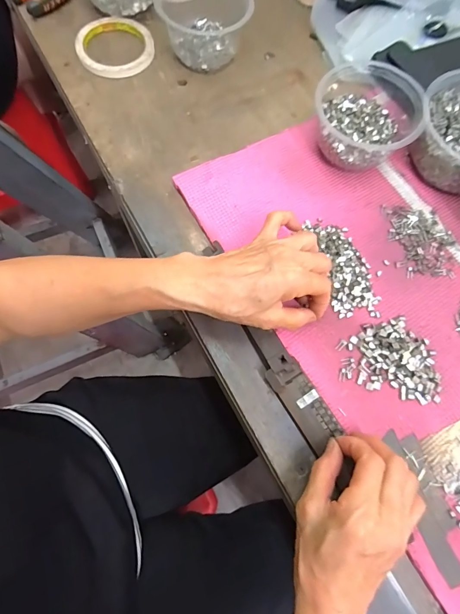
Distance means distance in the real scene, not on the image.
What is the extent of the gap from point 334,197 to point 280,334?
6.85 inches

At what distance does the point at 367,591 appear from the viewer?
232 millimetres

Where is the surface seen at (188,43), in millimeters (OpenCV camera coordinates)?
(-53, -339, 443)

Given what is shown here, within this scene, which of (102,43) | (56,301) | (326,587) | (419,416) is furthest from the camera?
(102,43)

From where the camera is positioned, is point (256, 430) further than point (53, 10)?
No

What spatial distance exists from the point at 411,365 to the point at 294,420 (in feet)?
0.405

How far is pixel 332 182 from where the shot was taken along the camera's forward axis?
1.311 ft

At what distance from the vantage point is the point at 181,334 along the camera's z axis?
103.7 cm

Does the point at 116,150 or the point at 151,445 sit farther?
the point at 151,445

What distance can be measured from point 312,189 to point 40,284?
0.973 feet

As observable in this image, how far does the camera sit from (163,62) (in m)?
0.462

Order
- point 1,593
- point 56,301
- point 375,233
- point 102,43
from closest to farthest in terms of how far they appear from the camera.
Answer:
point 1,593
point 56,301
point 375,233
point 102,43

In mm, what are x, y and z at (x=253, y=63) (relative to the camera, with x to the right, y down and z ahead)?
(31, -323, 457)

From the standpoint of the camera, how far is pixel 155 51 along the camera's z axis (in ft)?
1.522

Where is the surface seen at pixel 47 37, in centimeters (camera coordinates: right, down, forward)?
(-23.9, -35.1, 45.0)

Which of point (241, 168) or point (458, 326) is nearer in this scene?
point (458, 326)

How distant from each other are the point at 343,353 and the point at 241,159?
24.5 centimetres

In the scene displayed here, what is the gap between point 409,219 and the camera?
386 mm

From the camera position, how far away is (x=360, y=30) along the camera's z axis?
47.3cm

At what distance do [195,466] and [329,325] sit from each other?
30.5 cm

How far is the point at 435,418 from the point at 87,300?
1.092 ft

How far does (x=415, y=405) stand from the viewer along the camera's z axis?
1.066ft

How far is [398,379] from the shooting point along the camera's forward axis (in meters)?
0.328
